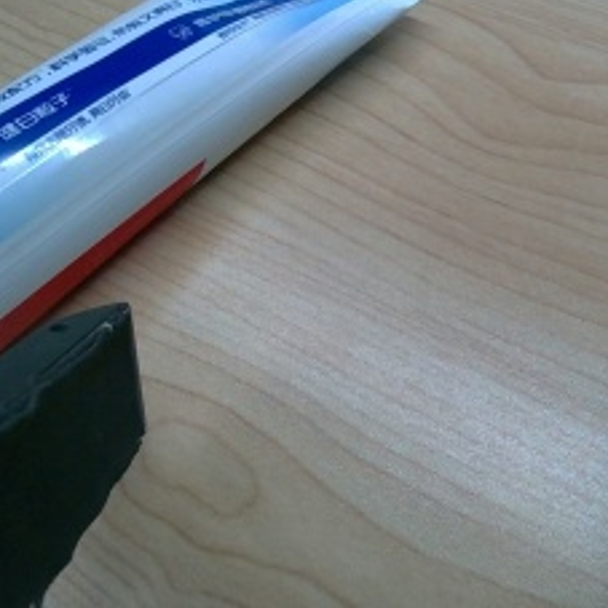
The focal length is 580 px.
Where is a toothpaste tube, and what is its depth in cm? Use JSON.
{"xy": [76, 137], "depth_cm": 11.2}
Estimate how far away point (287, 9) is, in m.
0.140
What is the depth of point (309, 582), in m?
0.097
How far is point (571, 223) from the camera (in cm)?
12.6
